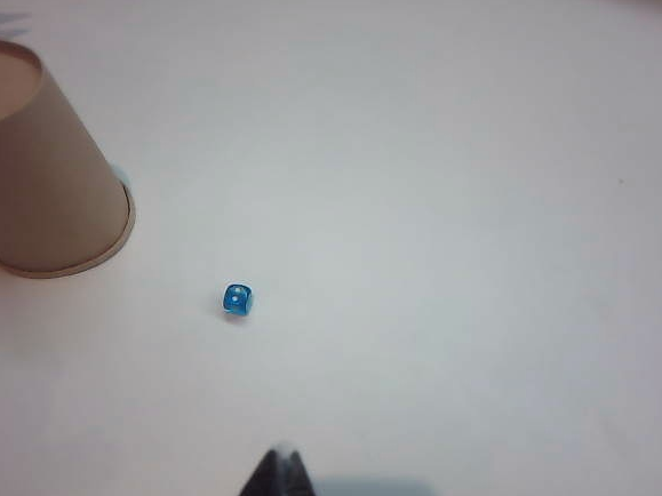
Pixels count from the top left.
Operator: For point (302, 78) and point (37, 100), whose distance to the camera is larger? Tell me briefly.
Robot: Between point (37, 100) and point (302, 78), the one that lies farther from the camera is point (302, 78).
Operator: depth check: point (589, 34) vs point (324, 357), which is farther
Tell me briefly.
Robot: Seen from the camera, of point (589, 34) and point (324, 357) the further one is point (589, 34).
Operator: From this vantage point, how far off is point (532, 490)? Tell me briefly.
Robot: The distance between the lens and point (532, 490) is 22.7 cm.
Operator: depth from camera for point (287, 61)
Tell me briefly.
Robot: The depth of point (287, 61) is 36.3 cm.
